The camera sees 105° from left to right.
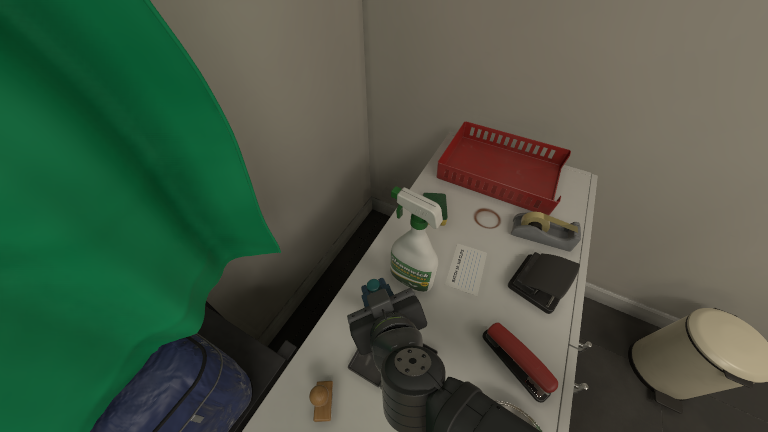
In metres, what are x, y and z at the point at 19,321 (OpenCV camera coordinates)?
(-0.297, 0.086, 0.242)

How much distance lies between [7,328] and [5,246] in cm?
7.6

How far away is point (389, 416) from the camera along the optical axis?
1.073ft

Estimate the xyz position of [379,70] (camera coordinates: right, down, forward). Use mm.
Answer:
(-19, -607, 1240)

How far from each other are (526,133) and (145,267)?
1.189 m

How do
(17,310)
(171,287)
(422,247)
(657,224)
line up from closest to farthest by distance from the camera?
(17,310)
(171,287)
(422,247)
(657,224)

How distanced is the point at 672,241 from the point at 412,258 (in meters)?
1.169

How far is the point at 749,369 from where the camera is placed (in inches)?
38.09

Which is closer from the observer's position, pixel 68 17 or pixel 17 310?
pixel 68 17

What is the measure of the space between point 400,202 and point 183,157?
32.1 cm

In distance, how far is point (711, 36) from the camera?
0.736 metres

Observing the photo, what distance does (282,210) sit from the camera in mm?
1121

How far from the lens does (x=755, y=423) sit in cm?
118.4

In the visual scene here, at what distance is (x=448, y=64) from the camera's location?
3.570 feet

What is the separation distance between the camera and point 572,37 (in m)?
0.866

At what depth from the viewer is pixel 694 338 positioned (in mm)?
1048

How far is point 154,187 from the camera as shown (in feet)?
0.997

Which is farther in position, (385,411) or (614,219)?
(614,219)

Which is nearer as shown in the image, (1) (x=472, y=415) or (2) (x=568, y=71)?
(1) (x=472, y=415)

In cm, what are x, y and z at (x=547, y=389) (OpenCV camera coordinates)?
(27.9, 29.7, 50.8)

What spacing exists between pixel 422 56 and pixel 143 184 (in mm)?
1073

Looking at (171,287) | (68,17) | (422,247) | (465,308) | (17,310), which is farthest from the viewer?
(465,308)

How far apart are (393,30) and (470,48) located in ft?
0.973
